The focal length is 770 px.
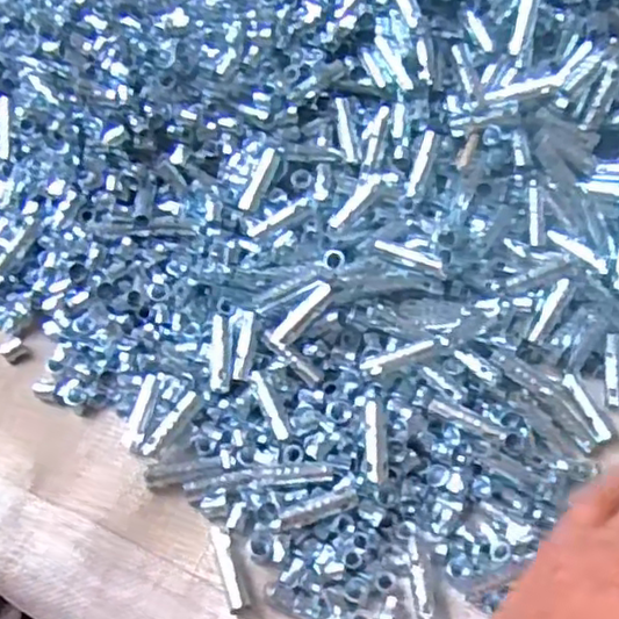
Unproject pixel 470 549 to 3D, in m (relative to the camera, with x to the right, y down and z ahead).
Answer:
(0.076, 0.112, 0.359)

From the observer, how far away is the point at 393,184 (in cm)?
45.6

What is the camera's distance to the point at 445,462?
1.244 feet

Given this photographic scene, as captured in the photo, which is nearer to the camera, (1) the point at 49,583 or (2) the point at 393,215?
(1) the point at 49,583

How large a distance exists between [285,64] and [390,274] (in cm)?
14.5

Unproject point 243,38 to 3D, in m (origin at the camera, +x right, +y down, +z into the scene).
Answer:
(-0.040, -0.163, 0.462)

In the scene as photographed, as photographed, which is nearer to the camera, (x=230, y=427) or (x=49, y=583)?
(x=49, y=583)

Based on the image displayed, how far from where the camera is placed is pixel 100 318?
1.416 ft

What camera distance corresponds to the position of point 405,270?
1.406 ft

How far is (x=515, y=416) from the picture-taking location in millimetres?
396

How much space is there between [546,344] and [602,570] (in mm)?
158

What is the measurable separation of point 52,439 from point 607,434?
0.953 feet

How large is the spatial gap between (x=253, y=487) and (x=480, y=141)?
0.23 metres

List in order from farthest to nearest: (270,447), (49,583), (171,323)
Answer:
(171,323)
(270,447)
(49,583)

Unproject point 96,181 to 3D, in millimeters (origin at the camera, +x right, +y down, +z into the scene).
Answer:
(-126, -76, 453)

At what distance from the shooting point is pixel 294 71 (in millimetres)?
459

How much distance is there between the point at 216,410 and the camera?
0.40m

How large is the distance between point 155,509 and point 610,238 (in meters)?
0.29

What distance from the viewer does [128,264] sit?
0.44m

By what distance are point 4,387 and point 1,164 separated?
0.14m

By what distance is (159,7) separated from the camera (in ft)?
1.56

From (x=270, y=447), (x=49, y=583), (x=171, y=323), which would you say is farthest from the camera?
(x=171, y=323)
